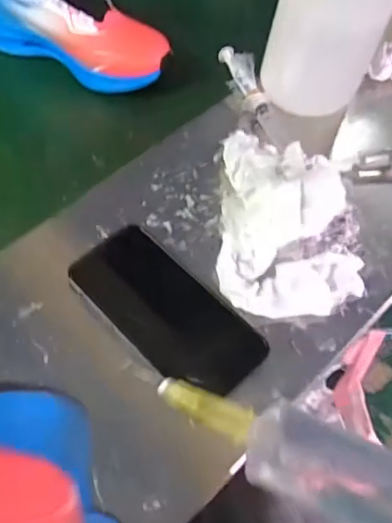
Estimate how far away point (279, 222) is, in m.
0.385
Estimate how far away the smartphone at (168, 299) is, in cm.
38.0
